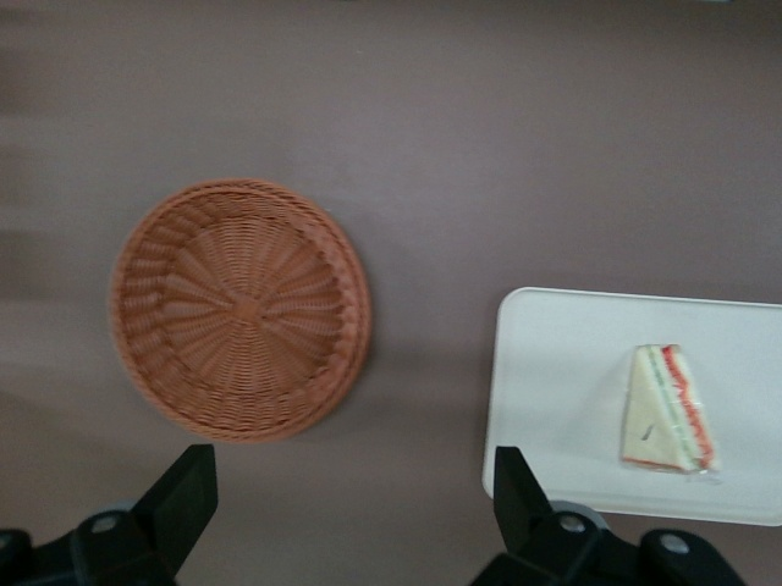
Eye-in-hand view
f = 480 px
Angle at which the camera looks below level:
84 deg
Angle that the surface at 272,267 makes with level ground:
1 deg
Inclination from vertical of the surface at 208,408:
41 deg
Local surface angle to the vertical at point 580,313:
90 deg
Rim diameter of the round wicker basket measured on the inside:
0.28 meters
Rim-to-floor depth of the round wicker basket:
0.04 meters
